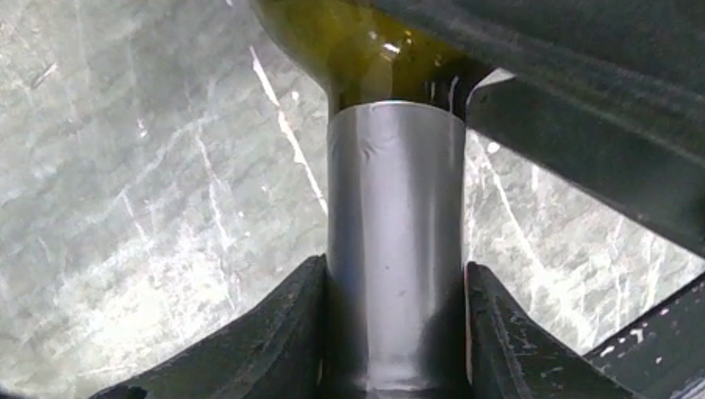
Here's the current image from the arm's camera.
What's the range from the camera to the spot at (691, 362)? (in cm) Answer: 38.4
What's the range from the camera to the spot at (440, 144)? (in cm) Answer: 12.9
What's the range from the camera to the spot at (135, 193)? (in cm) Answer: 26.4
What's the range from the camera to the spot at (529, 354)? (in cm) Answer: 9.0
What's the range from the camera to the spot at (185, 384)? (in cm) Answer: 8.2
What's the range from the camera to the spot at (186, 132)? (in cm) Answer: 26.5
